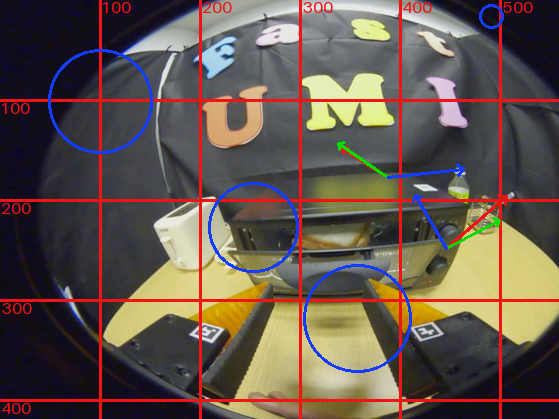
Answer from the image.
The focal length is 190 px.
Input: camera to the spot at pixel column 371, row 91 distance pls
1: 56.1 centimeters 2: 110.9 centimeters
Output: 1: 56.1 centimeters
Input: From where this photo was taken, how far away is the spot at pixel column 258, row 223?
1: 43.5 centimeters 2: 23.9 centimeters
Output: 2: 23.9 centimeters
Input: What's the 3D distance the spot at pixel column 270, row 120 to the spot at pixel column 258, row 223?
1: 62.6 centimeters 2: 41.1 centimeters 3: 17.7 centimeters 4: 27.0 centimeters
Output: 1: 62.6 centimeters
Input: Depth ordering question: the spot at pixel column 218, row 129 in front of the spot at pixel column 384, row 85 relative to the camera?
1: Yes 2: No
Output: 2: No
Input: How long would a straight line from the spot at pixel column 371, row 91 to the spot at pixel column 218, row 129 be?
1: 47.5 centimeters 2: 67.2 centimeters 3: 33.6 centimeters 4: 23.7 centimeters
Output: 2: 67.2 centimeters
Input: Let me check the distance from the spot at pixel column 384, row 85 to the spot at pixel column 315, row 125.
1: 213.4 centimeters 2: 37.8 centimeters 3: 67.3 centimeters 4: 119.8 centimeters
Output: 2: 37.8 centimeters
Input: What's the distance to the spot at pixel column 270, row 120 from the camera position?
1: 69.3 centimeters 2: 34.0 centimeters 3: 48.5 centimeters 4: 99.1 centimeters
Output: 1: 69.3 centimeters
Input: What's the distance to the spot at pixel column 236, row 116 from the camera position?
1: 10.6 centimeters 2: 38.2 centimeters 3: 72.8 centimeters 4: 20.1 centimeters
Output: 3: 72.8 centimeters
